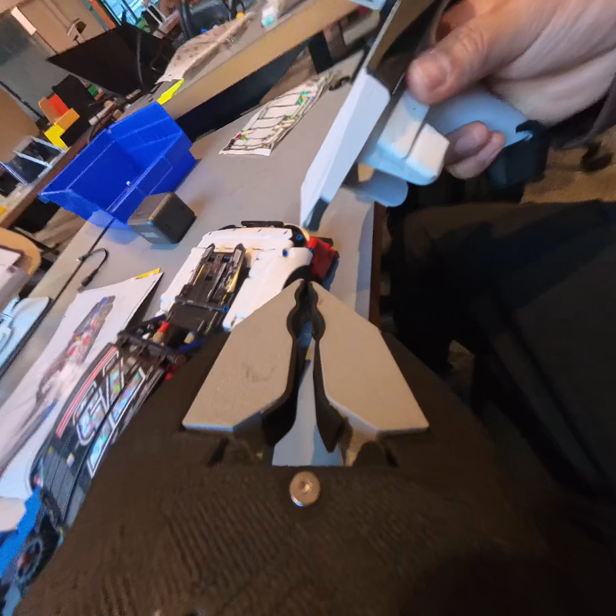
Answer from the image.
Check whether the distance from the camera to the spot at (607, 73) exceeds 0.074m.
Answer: Yes
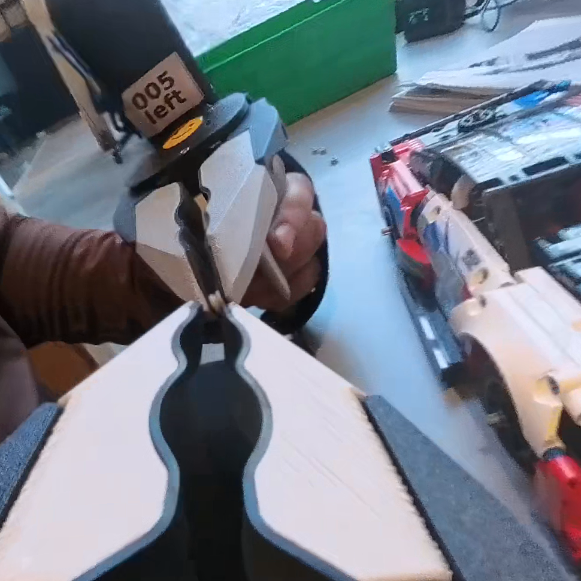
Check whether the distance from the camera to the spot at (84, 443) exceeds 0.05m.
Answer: Yes
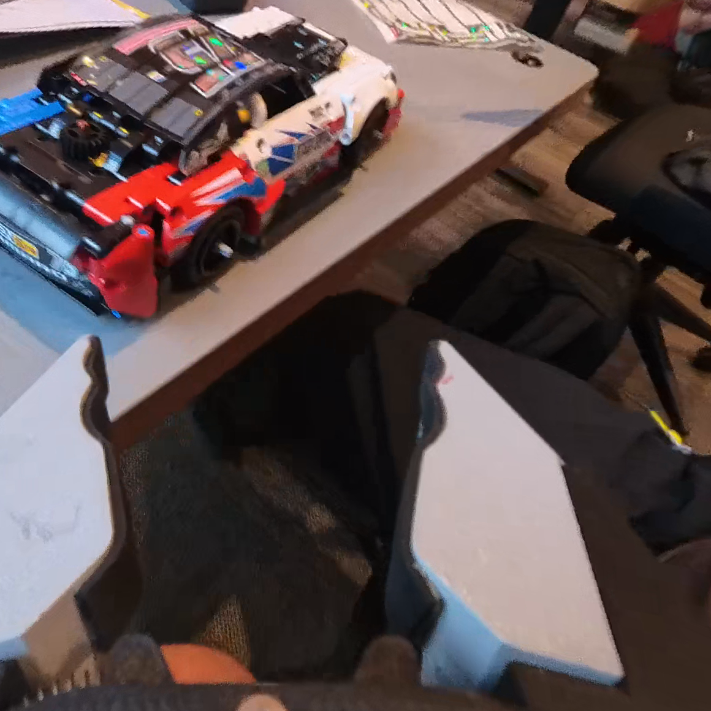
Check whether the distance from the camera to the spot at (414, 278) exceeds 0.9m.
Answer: Yes
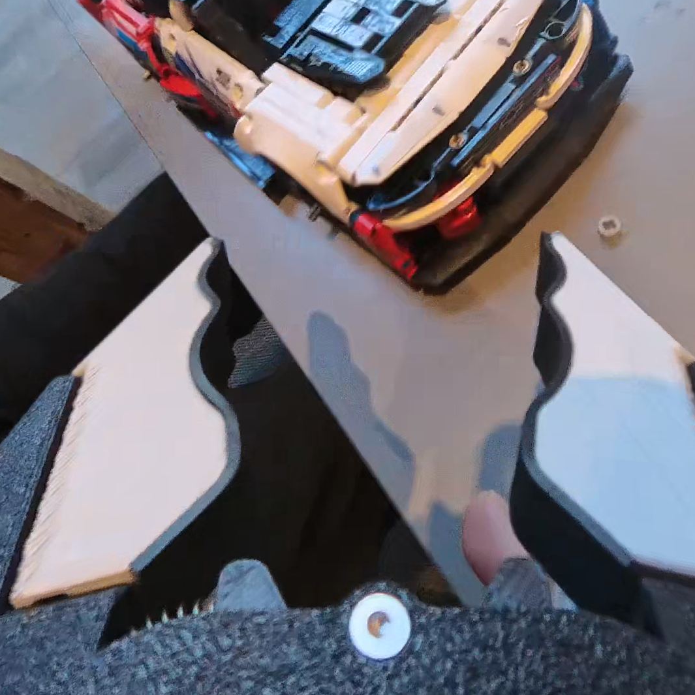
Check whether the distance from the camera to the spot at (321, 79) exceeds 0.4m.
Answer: No
